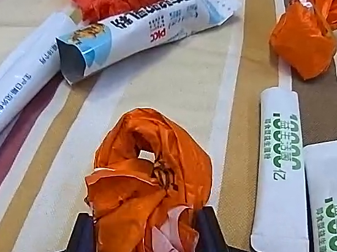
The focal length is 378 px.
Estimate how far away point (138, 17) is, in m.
0.197
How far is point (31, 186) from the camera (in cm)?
16.1
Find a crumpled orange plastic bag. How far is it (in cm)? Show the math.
Pixel: (148, 203)
Edge pixels: (86, 186), (196, 210)
Size in pixels = sqrt((196 - 86)^2 + (210 - 186)^2) = 113 px
Actual size ≈ 3.4 cm
Depth = focal length * actual size / size in pixels = 378 * 3.4 / 113 = 11.4 cm
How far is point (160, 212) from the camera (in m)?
0.108
